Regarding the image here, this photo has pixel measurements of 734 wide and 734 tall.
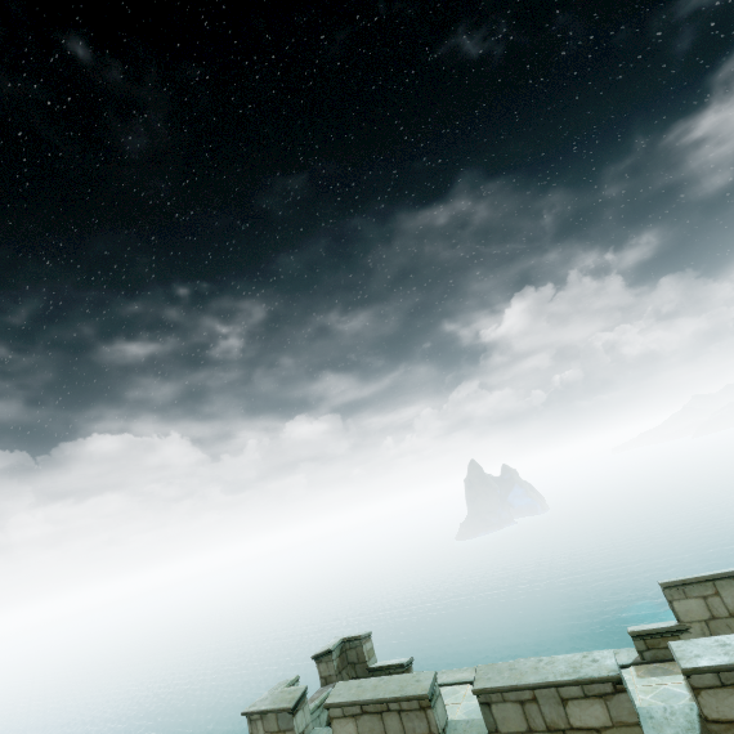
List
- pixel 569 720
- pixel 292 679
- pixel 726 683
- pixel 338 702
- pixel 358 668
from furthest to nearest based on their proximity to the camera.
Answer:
pixel 358 668, pixel 292 679, pixel 338 702, pixel 569 720, pixel 726 683

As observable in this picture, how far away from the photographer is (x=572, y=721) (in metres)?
6.01

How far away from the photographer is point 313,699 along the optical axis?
976 centimetres

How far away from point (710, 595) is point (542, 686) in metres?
4.57

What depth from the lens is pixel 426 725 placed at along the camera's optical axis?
681 centimetres

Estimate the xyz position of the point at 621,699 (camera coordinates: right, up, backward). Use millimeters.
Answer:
(3629, -4831, -5836)

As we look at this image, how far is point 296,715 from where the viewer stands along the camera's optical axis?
7989 mm

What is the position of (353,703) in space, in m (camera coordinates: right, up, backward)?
(-0.28, -6.32, -7.34)

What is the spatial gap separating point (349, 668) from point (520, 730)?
6.08 meters

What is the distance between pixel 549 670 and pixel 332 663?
636 cm

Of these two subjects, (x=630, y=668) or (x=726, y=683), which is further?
(x=630, y=668)

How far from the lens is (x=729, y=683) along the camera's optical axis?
17.8 ft

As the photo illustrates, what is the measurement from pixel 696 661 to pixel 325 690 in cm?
828

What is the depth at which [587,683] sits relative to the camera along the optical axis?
5.99m

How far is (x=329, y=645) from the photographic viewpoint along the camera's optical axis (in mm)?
10925

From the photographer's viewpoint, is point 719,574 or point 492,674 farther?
point 719,574

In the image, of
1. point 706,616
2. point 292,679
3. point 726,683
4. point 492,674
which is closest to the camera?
point 726,683

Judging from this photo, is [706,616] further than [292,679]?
No

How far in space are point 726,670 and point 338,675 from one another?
8.52 meters

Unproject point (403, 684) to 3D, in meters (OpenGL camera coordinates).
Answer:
(0.65, -5.91, -7.33)

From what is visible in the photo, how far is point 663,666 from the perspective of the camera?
319 inches

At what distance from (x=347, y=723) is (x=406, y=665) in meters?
3.55

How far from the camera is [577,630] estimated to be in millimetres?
79064
